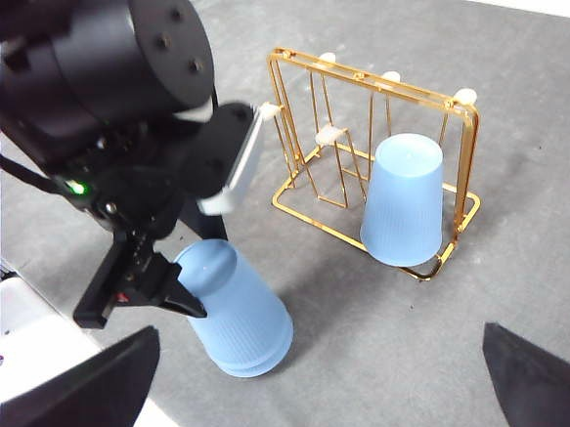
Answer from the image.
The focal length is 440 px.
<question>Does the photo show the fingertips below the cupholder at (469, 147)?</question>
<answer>Yes.</answer>
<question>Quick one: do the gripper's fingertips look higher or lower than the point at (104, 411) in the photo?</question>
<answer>In the photo, the gripper's fingertips appear higher than the point at (104, 411).</answer>
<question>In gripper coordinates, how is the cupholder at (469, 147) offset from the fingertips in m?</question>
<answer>Go 0.126 m to the right, 0.005 m up and 0.272 m forward.</answer>
